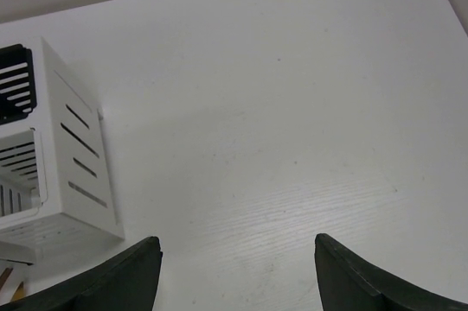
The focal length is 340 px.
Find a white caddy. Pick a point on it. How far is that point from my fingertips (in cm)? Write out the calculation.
Where the fingertips would meet: at (237, 242), depth ≈ 14.9 cm
White caddy: at (61, 161), depth ≈ 30.0 cm
Forward = object depth − fingertip depth = 30.0 − 14.9 = 15.1 cm
Right of the fingertips ≈ -16.0 cm
Down from the fingertips ≈ -5.1 cm
Total distance = √(forward² + right² + down²) = √(15.1² + (-16.0)² + (-5.1)²) = 22.6 cm
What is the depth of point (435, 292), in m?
0.38
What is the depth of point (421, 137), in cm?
43.0
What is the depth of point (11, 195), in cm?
36.2
